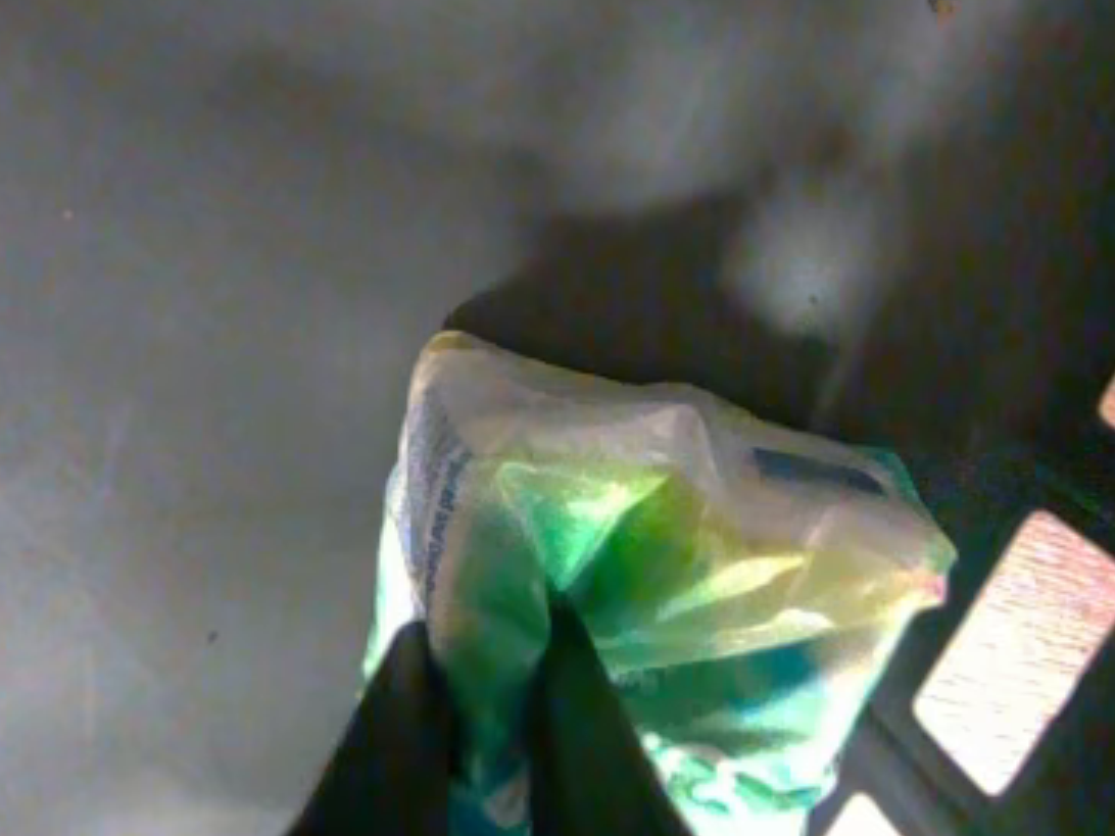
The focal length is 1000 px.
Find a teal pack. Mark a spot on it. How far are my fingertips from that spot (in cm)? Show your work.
Where the fingertips would meet: at (489, 672), depth ≈ 9.5 cm
Teal pack: at (736, 546), depth ≈ 9.0 cm
Forward = object depth − fingertip depth = 9.0 − 9.5 = -0.5 cm
Right of the fingertips ≈ 2.2 cm
Down from the fingertips ≈ -1.3 cm
Total distance = √(forward² + right² + down²) = √((-0.5)² + 2.2² + (-1.3)²) = 2.6 cm
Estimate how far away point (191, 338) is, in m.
0.090
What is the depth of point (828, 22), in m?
0.089
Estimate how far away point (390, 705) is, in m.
0.075
